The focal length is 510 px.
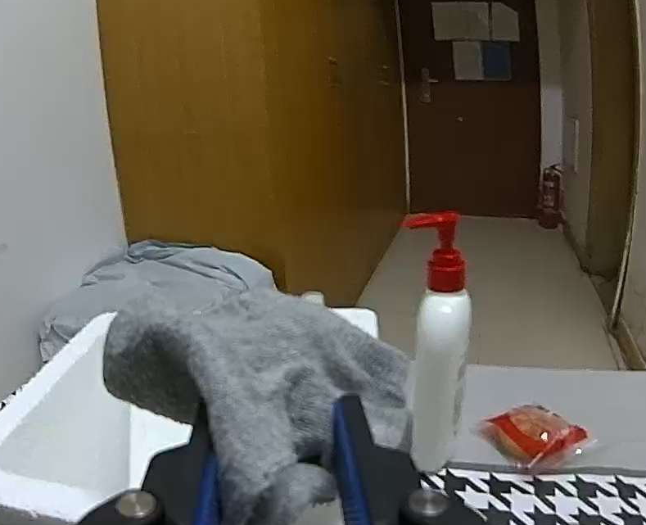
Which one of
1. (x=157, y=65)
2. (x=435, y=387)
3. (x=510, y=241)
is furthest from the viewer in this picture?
(x=510, y=241)

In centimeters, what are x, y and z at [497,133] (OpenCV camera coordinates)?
(132.5, -96.8, 355.2)

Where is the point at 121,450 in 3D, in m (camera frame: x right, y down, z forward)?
(-0.122, 0.116, 0.275)

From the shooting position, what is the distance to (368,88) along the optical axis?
8.478 feet

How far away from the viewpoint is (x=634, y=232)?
1769 millimetres

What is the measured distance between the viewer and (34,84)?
1.207m

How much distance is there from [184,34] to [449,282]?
1333 mm

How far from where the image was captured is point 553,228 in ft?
11.206

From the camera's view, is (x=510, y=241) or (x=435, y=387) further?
(x=510, y=241)

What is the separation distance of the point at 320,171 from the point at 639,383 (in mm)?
1523

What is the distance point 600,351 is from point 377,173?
157.6 centimetres

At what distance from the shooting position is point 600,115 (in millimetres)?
2318

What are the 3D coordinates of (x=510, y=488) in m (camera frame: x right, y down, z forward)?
(0.149, 0.172, 0.343)

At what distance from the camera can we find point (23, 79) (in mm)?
1163

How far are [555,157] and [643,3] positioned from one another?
6.993ft

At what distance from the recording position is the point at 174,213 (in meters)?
1.594

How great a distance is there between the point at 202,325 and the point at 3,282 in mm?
1334

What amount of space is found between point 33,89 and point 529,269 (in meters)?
2.606

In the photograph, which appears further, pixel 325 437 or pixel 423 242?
pixel 423 242

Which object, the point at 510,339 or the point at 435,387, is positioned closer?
the point at 435,387

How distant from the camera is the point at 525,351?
6.338 feet

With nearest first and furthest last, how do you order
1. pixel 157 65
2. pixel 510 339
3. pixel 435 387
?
pixel 435 387, pixel 157 65, pixel 510 339

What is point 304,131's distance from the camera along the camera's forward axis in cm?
165.9
